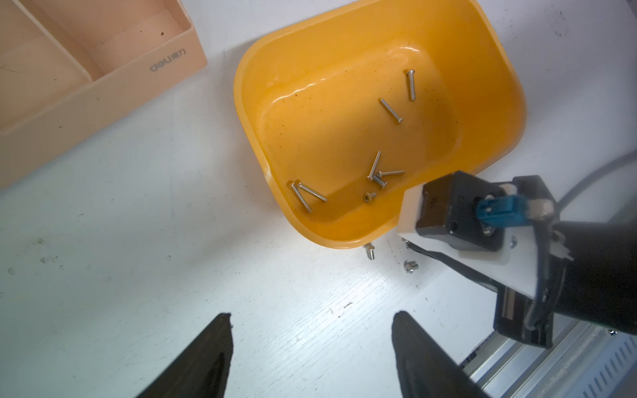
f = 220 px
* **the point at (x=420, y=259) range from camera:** 24.1 centimeters.
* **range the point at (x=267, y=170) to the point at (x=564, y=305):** 21.7 centimeters.
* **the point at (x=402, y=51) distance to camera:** 26.1 centimeters.
